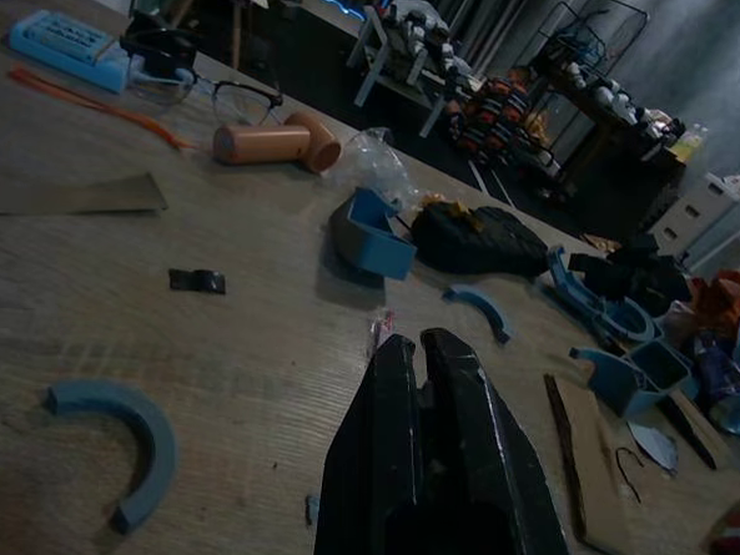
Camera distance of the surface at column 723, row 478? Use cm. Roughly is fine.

45 cm

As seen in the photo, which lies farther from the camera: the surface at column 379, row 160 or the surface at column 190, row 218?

The surface at column 379, row 160

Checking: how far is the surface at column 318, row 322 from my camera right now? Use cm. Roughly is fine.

34 cm

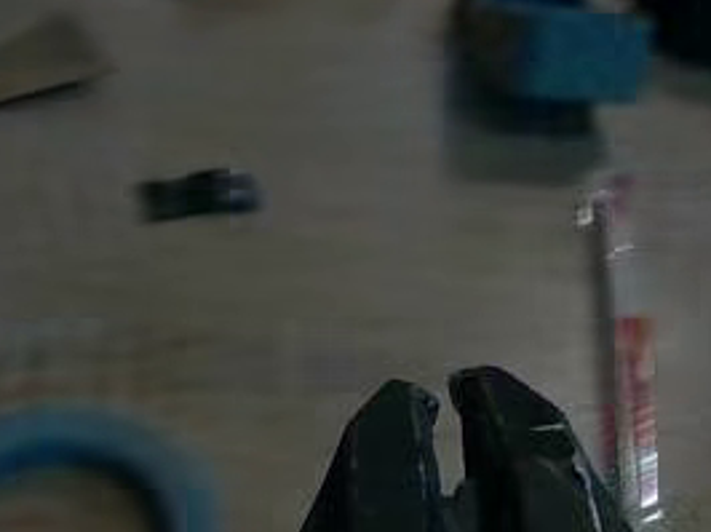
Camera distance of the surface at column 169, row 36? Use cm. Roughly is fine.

39 cm

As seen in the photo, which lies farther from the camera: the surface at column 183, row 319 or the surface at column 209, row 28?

The surface at column 209, row 28

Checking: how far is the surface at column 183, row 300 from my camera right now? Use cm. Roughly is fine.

29 cm

